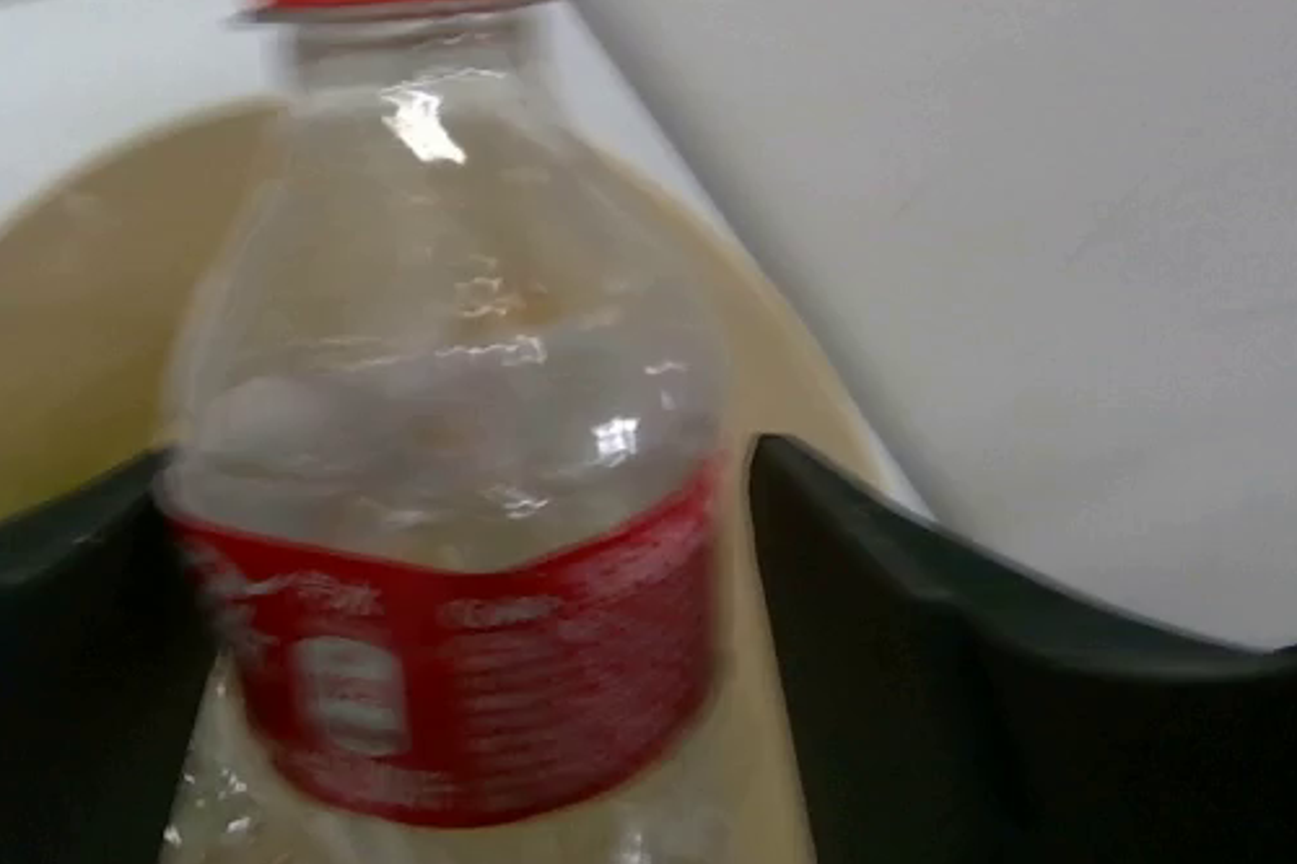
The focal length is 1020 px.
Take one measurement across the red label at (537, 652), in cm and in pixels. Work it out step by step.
True size ≈ 5.5 cm
Opposite edges: (242, 681), (715, 635)
Size in the image = √((715 − 242)² + (681 − 635)²) = 475 px
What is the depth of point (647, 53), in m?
0.654
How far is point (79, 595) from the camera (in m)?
0.096
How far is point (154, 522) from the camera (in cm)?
11.3
